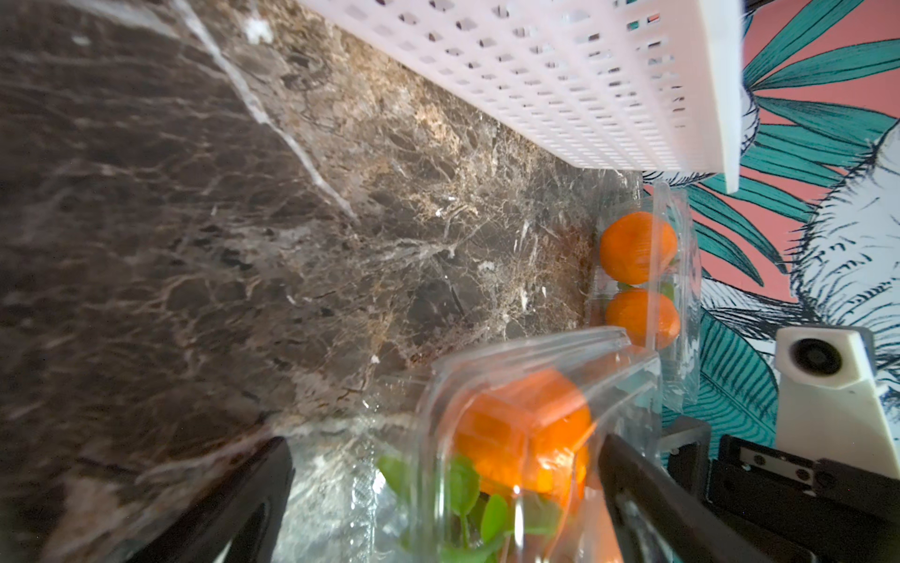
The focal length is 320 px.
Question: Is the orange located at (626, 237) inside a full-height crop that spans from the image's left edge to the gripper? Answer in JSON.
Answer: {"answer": "no"}

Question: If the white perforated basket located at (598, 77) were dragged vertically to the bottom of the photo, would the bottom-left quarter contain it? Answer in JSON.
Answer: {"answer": "no"}

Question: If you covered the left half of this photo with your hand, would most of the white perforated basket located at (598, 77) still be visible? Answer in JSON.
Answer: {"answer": "yes"}

